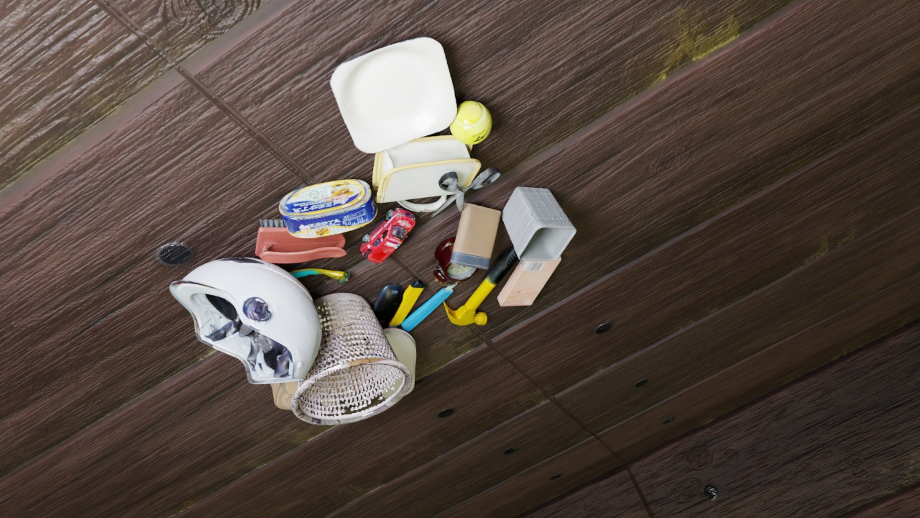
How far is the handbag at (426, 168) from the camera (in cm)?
108.6
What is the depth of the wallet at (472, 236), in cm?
121.3
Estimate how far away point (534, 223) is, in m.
1.170
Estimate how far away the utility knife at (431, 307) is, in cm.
140.5
